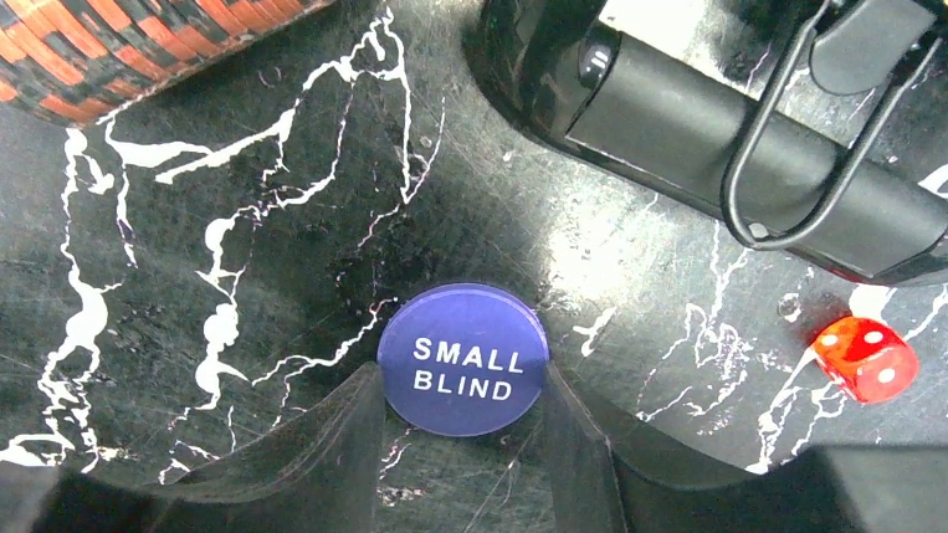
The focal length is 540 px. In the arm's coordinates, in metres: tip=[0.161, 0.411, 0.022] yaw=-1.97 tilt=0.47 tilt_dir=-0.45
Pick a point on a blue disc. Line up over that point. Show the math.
Blue disc: pixel (462, 350)
Going straight down, the gripper lands at: (444, 367)
Offset right in the picture ≈ 0.005 m
Offset up in the picture ≈ 0.009 m
Picture right, in the arm's axes = (cos(yaw), sin(yaw)) = (cos(-1.97), sin(-1.97)) = (-0.389, -0.921)
Picture up, in the arm's axes = (-sin(yaw), cos(yaw)) = (0.921, -0.389)
Move = offset right × picture right + offset up × picture up = 0.005 × (-0.389, -0.921) + 0.009 × (0.921, -0.389) = (0.006, -0.008) m
Goal = tip + move = (0.161, 0.411) + (0.006, -0.008) = (0.167, 0.403) m
Distance to move = √(0.006² + (-0.008)²) = 0.010 m
Lined up already (within 0.02 m)? 0.010 < 0.02, so yes
